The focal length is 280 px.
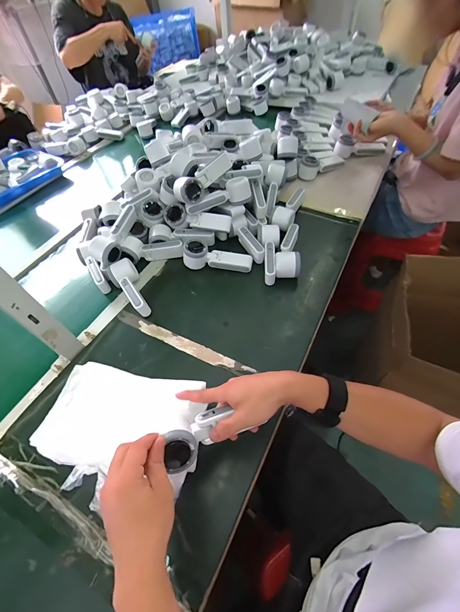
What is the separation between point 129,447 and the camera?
31.1 cm

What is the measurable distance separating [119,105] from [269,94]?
27.50 inches

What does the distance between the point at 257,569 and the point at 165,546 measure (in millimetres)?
623

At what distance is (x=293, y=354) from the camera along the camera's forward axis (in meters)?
0.55

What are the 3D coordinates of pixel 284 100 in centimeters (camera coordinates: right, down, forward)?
(23.0, -86.5, 118.5)

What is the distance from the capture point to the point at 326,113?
1082 millimetres

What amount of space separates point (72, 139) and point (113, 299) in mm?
881

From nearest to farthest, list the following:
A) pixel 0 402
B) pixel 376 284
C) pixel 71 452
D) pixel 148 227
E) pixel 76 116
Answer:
pixel 71 452
pixel 0 402
pixel 148 227
pixel 76 116
pixel 376 284

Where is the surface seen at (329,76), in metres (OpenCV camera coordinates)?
(0.408, -0.938, 1.151)

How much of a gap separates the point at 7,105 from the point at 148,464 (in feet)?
4.95

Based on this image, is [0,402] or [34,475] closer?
[34,475]

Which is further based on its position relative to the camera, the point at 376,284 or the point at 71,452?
the point at 376,284

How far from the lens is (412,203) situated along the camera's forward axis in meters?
0.90

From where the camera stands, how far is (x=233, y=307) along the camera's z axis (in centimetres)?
62.8

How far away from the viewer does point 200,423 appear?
0.39 metres

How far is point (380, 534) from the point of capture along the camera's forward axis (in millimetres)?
468

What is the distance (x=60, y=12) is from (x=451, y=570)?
2.25m

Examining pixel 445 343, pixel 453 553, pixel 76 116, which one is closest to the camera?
pixel 453 553

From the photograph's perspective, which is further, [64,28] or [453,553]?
[64,28]

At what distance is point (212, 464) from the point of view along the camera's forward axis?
524mm

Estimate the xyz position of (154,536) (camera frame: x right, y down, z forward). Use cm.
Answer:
(-7.3, 22.4, 27.3)

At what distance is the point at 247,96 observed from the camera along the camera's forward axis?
124.5 cm

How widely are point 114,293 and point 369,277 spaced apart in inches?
52.94
